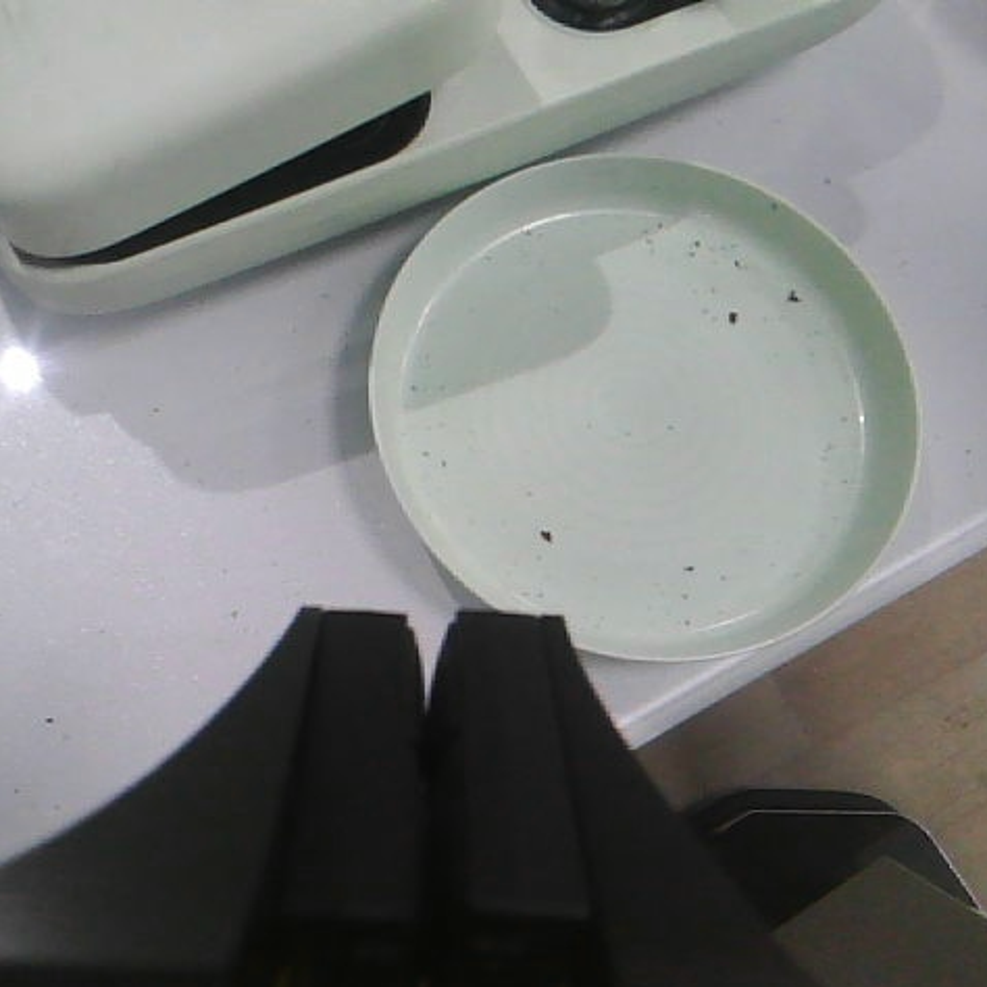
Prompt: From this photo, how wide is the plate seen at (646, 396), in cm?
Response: 18.8cm

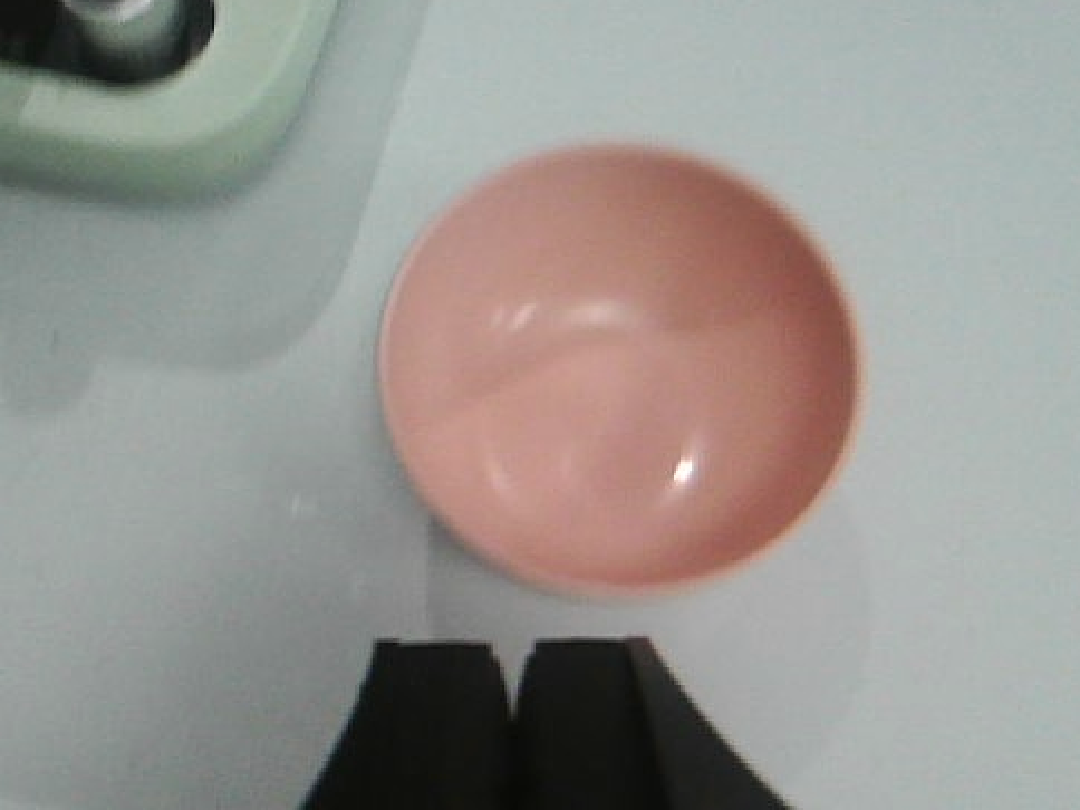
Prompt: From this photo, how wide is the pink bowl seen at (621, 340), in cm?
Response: 13.7cm

